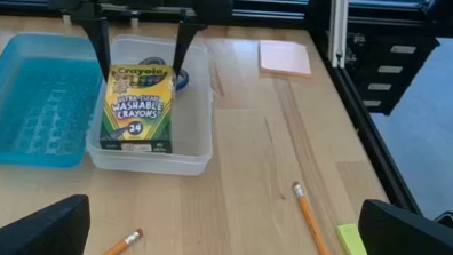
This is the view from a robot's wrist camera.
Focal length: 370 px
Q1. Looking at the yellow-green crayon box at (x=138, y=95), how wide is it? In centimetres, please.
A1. 6.8

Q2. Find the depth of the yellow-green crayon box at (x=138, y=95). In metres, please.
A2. 0.388

